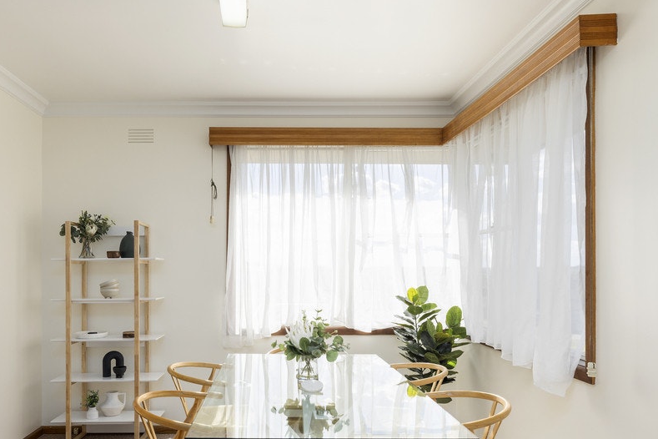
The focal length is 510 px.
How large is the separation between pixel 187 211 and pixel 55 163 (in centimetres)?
125

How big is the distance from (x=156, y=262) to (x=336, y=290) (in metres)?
1.63

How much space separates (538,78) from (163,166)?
9.83 feet

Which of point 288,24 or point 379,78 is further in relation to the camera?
point 379,78

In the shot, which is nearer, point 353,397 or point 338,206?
point 353,397

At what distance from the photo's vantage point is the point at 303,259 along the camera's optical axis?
4.50 m

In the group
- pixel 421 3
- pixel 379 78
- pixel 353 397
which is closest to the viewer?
pixel 353 397

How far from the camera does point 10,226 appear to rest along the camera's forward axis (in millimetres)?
3808

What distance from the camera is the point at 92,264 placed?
4.35 m

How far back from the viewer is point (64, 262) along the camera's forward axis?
4.24 meters

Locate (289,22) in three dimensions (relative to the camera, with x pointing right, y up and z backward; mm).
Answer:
(-245, 1157, -3153)

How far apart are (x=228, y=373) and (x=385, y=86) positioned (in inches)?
103

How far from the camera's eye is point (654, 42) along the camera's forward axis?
2.44 metres

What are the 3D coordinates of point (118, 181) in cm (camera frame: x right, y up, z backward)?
(-189, 34, -447)

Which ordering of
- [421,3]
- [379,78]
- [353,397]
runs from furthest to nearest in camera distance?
[379,78] > [421,3] > [353,397]

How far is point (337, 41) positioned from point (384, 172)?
149 centimetres

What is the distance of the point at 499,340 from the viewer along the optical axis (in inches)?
143

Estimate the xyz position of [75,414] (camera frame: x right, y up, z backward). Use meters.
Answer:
(-2.15, -1.65, -4.04)

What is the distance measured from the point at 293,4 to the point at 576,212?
188 cm

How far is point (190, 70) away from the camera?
383cm

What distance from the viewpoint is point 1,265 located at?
3.64 metres

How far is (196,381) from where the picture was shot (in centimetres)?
293
